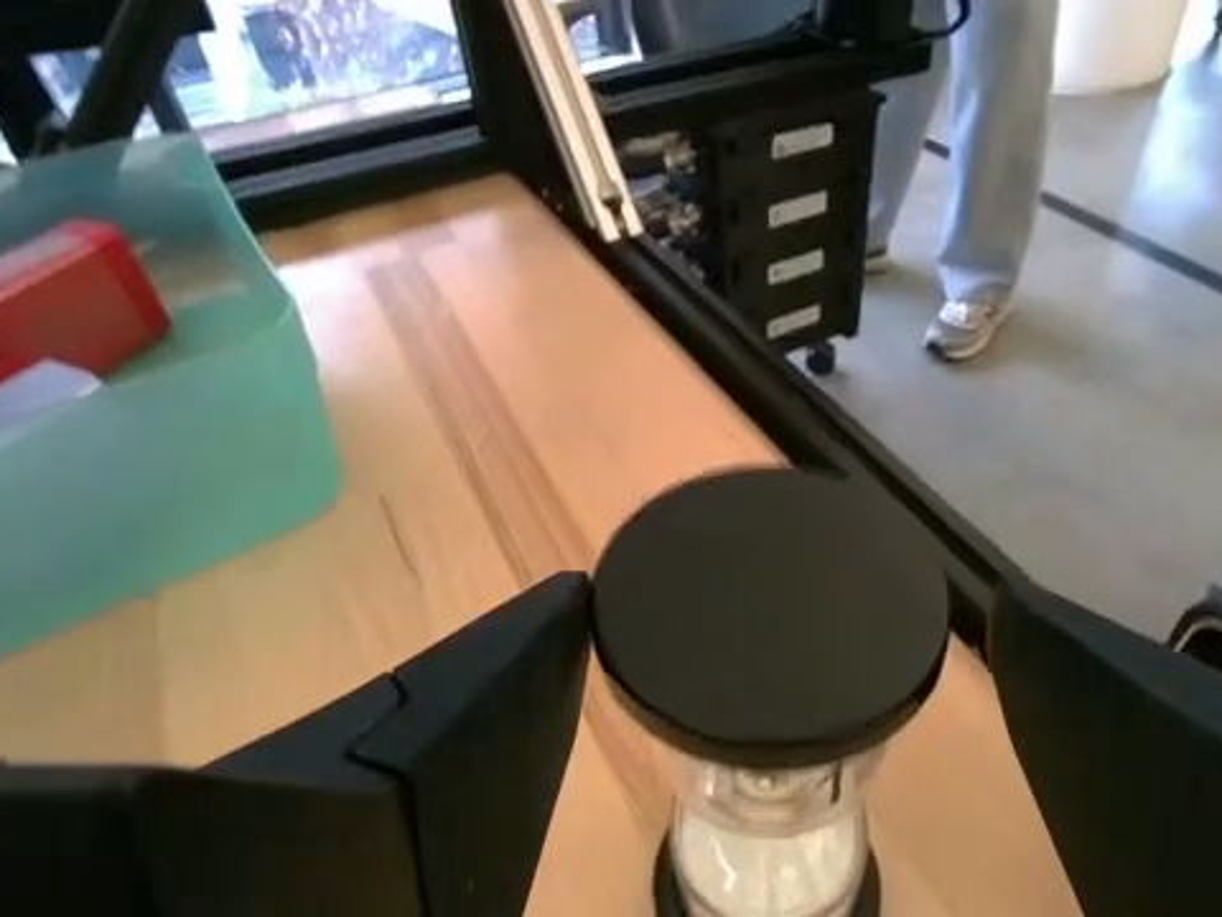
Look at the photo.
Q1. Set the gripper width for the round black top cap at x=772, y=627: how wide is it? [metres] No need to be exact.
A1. roughly 0.04 m

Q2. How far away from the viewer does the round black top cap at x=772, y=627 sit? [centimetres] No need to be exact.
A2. roughly 10 cm

